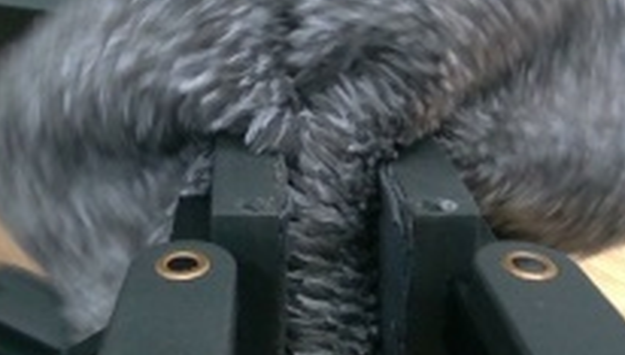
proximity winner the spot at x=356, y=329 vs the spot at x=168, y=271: spot at x=168, y=271
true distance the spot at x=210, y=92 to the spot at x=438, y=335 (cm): 4.1
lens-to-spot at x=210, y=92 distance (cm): 8.5
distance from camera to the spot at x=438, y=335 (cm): 8.2
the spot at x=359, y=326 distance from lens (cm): 8.9
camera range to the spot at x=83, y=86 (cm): 8.7
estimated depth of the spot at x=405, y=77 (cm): 8.7
